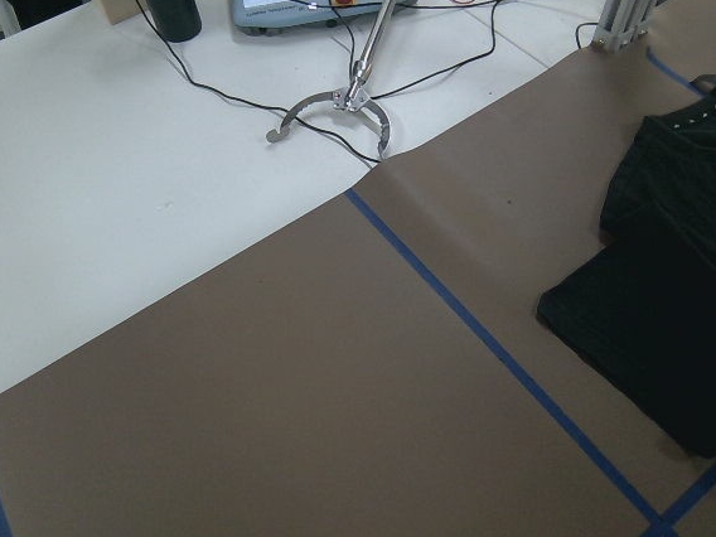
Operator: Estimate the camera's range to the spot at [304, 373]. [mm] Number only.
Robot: 508
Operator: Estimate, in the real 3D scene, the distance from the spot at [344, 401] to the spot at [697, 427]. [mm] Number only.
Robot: 280
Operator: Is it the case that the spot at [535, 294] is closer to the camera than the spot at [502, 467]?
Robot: No
